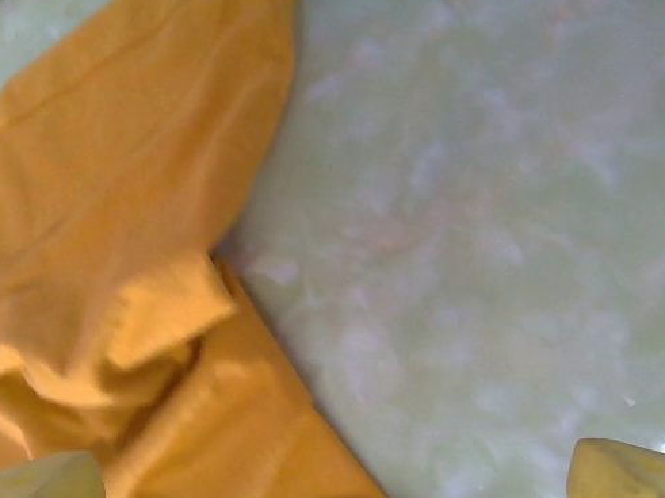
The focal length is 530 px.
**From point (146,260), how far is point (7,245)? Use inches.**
~4.5 inches.

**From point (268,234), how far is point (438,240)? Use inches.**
~2.8 inches.

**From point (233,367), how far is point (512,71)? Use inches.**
~6.1 inches.

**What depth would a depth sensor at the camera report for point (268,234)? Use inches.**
~8.8 inches.

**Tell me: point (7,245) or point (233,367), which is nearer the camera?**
Point (233,367).

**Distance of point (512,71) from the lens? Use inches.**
~7.9 inches.

